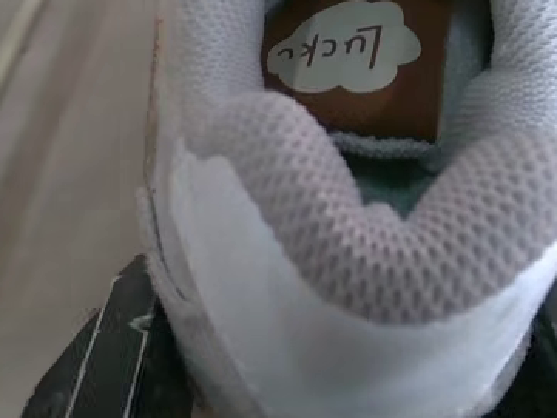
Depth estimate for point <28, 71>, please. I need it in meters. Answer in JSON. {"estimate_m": 0.143}
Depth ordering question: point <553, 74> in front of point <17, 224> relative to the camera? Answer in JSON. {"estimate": true}
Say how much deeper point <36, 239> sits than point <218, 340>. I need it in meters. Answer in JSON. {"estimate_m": 0.055}
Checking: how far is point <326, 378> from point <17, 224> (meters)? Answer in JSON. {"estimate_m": 0.085}
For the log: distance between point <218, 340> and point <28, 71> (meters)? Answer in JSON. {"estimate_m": 0.106}
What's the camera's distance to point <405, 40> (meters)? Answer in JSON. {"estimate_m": 0.077}
